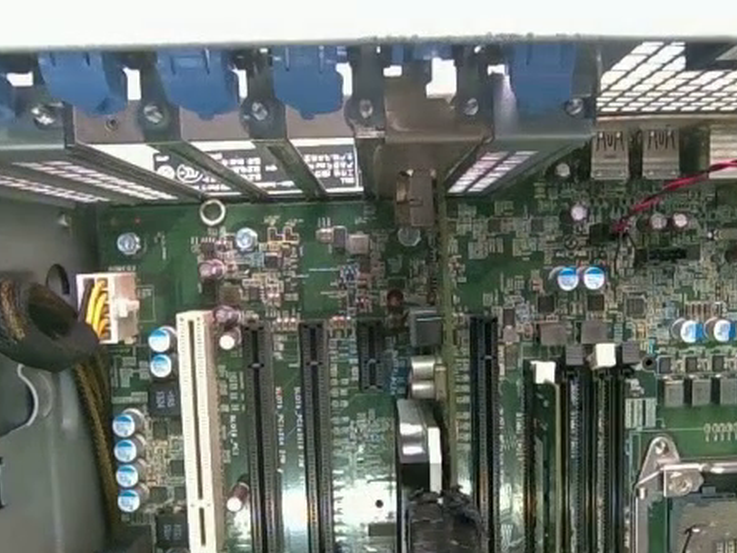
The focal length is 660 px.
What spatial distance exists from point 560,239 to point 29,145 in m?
0.172

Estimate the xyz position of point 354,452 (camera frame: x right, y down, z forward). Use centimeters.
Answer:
(-0.5, 6.5, 23.7)

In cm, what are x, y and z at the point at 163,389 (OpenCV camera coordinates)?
(-7.2, 4.0, 23.4)

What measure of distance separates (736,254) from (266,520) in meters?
0.196

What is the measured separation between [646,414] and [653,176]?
0.286ft

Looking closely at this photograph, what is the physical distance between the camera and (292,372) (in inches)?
9.35

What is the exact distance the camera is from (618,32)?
8.6 cm

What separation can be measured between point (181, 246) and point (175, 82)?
0.128 metres

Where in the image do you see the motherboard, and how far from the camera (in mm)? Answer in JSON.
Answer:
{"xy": [361, 396], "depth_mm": 238}

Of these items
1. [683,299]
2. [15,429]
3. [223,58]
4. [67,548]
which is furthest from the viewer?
[683,299]

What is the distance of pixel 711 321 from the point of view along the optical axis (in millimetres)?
231

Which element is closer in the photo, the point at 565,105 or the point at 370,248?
the point at 565,105

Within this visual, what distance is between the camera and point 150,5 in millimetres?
88

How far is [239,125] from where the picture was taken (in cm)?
13.0

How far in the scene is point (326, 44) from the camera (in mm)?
89

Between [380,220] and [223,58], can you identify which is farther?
[380,220]

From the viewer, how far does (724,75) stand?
0.158 metres

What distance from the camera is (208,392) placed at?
0.227m
